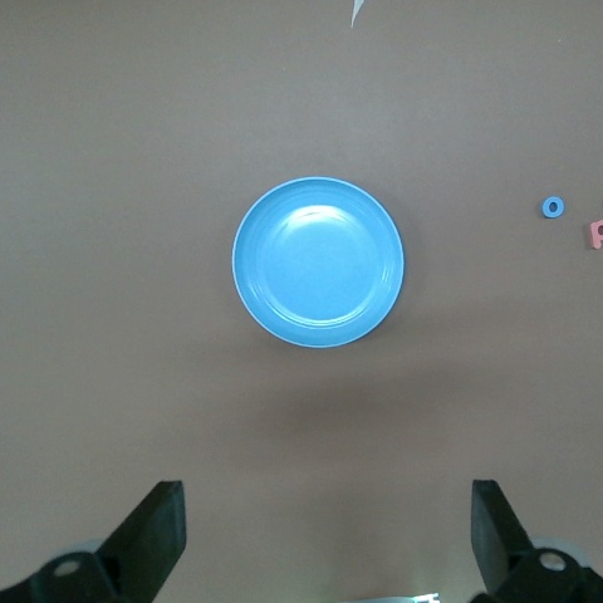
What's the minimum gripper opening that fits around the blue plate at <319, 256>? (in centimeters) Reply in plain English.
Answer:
For the blue plate at <319, 256>, the width is 19.6 cm.
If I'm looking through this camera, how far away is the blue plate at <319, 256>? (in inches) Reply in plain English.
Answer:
From the viewpoint of this photo, the blue plate at <319, 256> is 22.7 in away.
